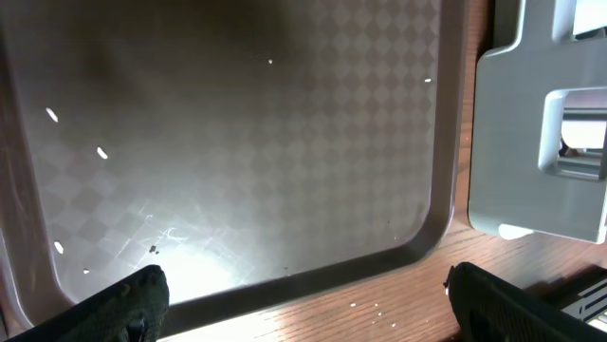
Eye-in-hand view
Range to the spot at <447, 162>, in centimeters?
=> 26.3 centimeters
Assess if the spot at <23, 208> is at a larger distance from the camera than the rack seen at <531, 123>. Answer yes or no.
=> no
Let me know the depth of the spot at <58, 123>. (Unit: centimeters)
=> 15.4 centimeters
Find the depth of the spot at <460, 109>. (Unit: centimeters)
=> 25.1 centimeters
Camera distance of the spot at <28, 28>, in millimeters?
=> 143 millimeters
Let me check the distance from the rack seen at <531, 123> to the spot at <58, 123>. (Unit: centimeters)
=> 31.6 centimeters
